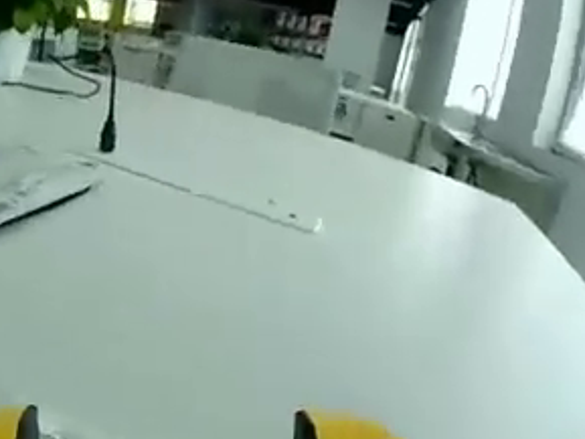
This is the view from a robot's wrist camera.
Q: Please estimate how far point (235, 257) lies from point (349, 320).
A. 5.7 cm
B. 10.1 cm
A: B
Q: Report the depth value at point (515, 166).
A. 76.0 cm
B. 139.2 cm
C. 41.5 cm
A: B
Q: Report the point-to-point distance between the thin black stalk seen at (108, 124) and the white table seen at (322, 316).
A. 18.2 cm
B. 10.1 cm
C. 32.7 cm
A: C
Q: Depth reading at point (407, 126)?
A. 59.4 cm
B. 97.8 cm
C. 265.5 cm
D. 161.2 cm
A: C
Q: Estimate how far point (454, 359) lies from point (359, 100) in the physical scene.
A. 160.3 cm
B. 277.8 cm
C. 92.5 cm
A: B
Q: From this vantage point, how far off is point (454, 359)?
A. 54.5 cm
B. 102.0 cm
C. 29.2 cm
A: C
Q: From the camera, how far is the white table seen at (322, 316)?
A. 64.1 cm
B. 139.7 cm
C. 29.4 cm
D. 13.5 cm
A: C
